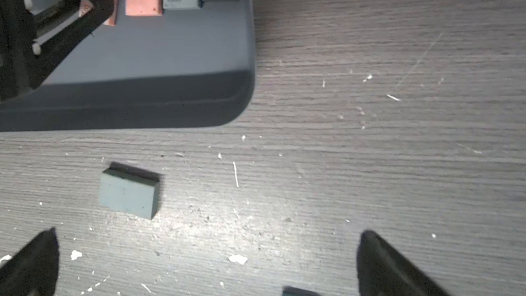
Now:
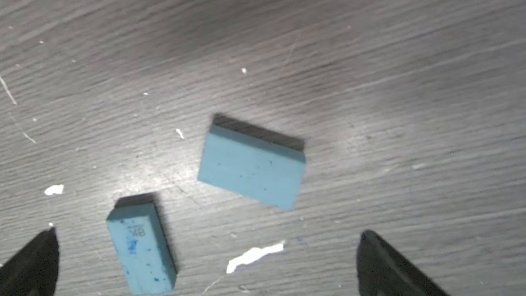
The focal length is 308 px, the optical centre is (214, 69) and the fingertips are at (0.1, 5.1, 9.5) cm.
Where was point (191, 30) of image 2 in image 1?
[402, 193]
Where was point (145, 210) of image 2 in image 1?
out of view
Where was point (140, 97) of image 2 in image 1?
[341, 221]
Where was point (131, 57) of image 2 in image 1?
[346, 192]
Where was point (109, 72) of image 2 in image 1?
[324, 195]
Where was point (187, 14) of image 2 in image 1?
[403, 182]
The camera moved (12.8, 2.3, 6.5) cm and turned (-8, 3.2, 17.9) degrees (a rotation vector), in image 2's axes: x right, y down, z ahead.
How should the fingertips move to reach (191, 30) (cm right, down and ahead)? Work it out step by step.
Match in image 1: (402, 193)
Lens distortion: small
Without the rotation = (402, 193) rotated by (8, -3.2, -17.9) degrees = (394, 87)
Shift in x = 394 - 191 = 203 px
Pixels from centre = 394 - 214 = 180 px
Depth = (focal length * move right - pixels from centre * move ahead) / shift = (308 * 12.8 - 180 * 6.5) / 203 = (3942.4 - 1170) / 203 = 2772.4 / 203 = 13.7 cm
Right of the camera = (x - centre x) * depth / focal length = (191 - 214) * 13.7 / 308 = -1.0 cm
Down from the camera = (y - centre y) * depth / focal length = (30 - 69) * 13.7 / 308 = -1.7 cm
From the fingertips = (right, down, depth) - fingertips = (-1.0, -1.7, 13.7) - (0.1, 5.1, 9.5) = (-1.1, -6.8, 4.2) cm
Between the fingers? no
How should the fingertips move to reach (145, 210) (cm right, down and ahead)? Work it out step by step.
Match in image 1: out of view, so can't triangulate
Depth: about 15.7 cm
Right of the camera: about -3.5 cm
Down from the camera: about 6.7 cm
From the fingertips = (right, down, depth) - fingertips = (-3.5, 6.7, 15.7) - (0.1, 5.1, 9.5) = (-3.6, 1.6, 6.2) cm
Between the fingers? no
